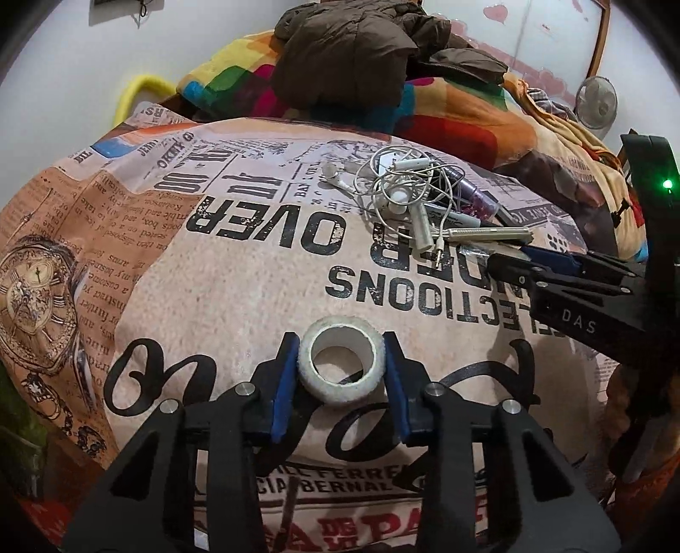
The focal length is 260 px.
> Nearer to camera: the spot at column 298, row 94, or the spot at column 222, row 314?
The spot at column 222, row 314
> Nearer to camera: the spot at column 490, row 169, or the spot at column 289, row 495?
The spot at column 289, row 495
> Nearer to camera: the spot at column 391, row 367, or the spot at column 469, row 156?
The spot at column 391, row 367
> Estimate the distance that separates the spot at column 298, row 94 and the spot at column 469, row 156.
~28.2 cm
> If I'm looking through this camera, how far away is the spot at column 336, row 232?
~17.8 cm
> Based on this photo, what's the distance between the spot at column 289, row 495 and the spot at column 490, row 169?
~47.6 cm
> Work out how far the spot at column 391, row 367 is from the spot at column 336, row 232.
~10.9 cm
